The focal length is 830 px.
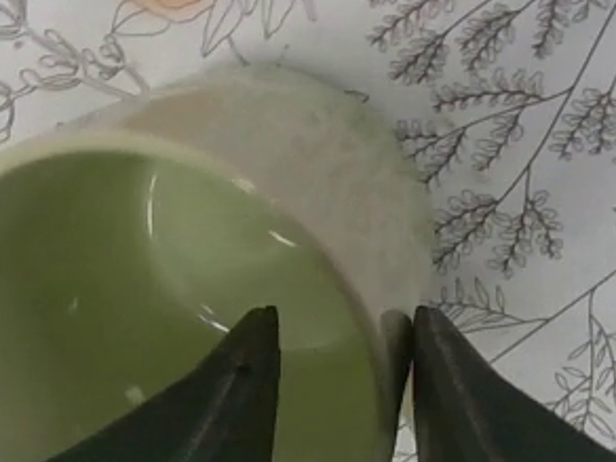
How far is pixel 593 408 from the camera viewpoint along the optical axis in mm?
216

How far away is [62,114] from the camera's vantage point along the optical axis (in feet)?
0.739

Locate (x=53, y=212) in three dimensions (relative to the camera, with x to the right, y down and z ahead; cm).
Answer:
(-5.5, -0.4, 18.2)

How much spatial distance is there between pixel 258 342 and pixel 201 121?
0.136 ft

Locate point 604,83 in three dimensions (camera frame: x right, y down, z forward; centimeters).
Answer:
(6.9, -3.4, 18.9)

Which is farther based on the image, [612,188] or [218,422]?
[612,188]

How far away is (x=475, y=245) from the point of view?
0.687 ft

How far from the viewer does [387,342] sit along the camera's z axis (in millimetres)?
137

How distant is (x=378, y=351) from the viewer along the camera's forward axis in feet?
0.444

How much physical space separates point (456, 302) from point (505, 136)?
4.6cm

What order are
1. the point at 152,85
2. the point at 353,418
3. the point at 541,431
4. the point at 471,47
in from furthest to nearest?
the point at 152,85
the point at 471,47
the point at 353,418
the point at 541,431

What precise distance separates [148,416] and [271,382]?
40mm

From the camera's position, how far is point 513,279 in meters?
0.210

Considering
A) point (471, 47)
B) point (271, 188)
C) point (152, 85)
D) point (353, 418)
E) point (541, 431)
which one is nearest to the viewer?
point (541, 431)

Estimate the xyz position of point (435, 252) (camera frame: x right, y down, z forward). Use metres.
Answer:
(0.032, 0.005, 0.208)

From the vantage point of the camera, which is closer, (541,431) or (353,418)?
(541,431)

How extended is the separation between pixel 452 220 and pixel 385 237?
51mm

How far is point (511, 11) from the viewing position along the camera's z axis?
0.620 feet

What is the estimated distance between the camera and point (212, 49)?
8.24 inches

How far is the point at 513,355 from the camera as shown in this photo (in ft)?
0.712

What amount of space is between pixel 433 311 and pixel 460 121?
0.073 meters

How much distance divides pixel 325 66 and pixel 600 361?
103 millimetres
